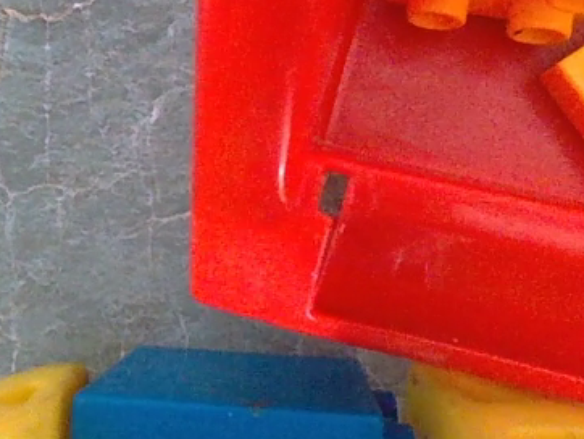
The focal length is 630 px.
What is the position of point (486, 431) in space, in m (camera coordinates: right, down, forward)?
(0.021, 0.023, 0.074)

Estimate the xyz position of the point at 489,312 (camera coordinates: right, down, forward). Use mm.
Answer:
(22, 10, 72)

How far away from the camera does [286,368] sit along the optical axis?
0.099m

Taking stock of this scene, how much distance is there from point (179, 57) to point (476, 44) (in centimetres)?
5.1

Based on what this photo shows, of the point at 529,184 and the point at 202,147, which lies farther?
the point at 529,184

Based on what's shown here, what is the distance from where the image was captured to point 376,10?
0.106 meters

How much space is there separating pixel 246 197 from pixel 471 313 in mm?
29

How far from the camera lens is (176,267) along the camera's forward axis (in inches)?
4.33

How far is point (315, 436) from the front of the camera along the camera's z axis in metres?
0.078

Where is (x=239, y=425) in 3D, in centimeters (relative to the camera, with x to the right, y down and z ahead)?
(-0.6, 2.4, 7.8)

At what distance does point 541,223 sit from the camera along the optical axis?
0.069 metres

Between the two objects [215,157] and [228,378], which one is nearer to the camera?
[215,157]

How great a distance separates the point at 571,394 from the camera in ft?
0.246

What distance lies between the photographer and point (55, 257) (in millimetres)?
110

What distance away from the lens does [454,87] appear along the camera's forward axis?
0.106 metres

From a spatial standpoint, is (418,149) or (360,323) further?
(418,149)

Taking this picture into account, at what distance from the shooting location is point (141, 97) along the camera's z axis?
11.0 centimetres

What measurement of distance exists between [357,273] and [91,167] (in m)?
0.061

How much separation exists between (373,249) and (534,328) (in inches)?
0.80

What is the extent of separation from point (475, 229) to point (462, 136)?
41 millimetres

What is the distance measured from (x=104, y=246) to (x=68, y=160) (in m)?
0.017
